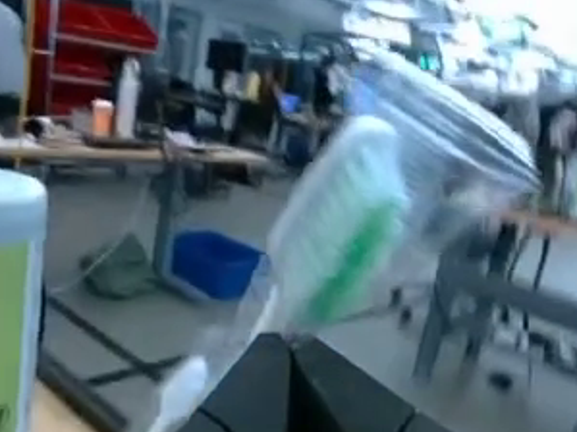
Question: Please tell me the depth of pixel (576, 137) as seen from the camera.
Answer: 267 cm

Question: Please tell me the depth of pixel (132, 342) as seen from the camera.
Answer: 260 cm

Question: Please tell me the depth of pixel (205, 324) as seen from the camera.
Answer: 293 cm

Question: Please tell me the depth of pixel (139, 263) as seen from the camera.
Answer: 334 cm

Question: Please tell me the depth of pixel (180, 207) as seen from the camera.
Answer: 342 cm

